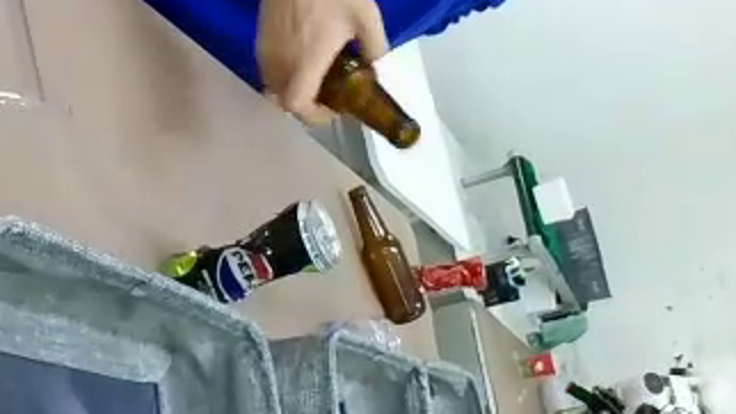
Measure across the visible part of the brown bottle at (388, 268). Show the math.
Real size ≈ 19.4 cm
Edges: (354, 188), (411, 321)
Size in the image = √((411 − 354)² + (321 − 188)²) = 145 px
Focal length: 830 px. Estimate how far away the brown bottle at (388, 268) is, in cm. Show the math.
Distance from the camera = focal length × real size / size in the image = 830 × 19.4 / 145 = 111.0 cm
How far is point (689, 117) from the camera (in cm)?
317.0
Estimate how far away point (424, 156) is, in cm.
163.6
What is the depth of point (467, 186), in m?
2.38
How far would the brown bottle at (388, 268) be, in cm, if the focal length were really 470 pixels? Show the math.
Distance from the camera = focal length × real size / size in the image = 470 × 19.4 / 145 = 62.9 cm
